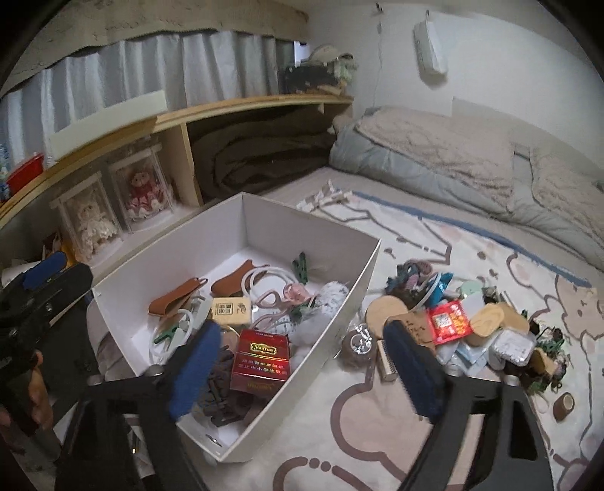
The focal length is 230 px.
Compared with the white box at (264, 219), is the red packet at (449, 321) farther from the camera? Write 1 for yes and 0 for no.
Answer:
0
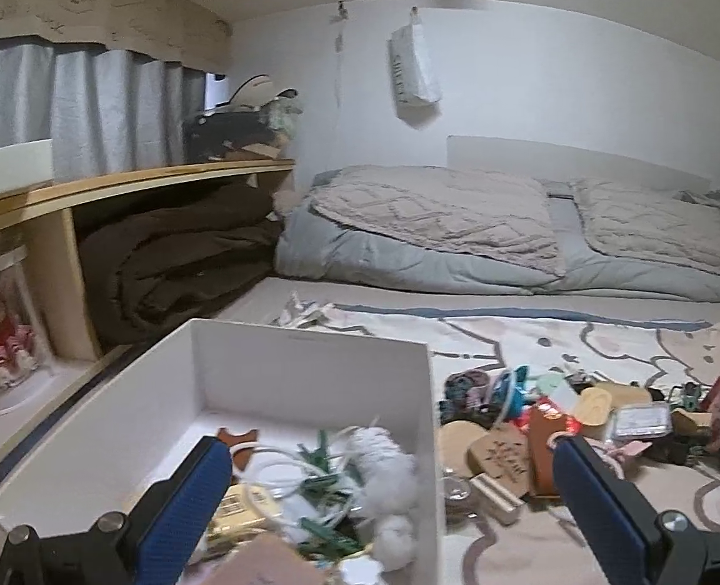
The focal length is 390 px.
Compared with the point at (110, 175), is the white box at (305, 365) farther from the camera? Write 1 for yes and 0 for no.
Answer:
0
